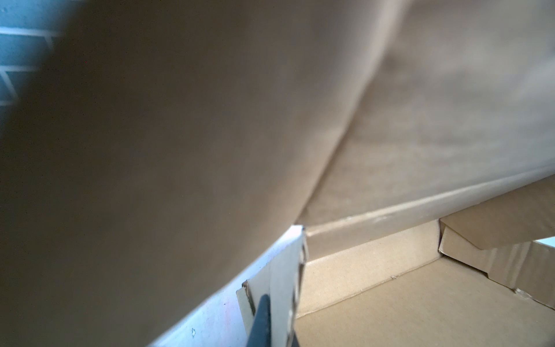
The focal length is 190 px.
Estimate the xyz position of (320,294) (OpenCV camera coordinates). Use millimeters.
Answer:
(64, 125, 248)

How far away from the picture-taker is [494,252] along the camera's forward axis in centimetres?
25.2

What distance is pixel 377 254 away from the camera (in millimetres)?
280

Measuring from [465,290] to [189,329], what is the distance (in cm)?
35.1

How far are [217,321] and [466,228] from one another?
35.4 cm

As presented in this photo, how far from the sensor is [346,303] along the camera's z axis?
0.830 ft

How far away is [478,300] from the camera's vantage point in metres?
0.25

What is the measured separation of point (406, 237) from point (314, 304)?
0.17m

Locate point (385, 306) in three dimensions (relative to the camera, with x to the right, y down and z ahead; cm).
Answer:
(14.8, 13.9, 24.9)

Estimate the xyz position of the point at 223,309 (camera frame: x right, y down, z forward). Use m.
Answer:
(-0.050, 0.121, 0.212)

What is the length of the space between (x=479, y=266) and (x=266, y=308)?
0.35 m

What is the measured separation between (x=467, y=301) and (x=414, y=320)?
83 mm

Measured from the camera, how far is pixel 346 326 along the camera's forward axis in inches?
8.98

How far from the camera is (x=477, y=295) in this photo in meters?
0.25

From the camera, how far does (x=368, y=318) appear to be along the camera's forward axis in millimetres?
237

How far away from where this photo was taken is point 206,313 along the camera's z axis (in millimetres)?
206

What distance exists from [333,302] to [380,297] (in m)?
0.07

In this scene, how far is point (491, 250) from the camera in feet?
0.83

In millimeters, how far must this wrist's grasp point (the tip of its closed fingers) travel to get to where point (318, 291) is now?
181
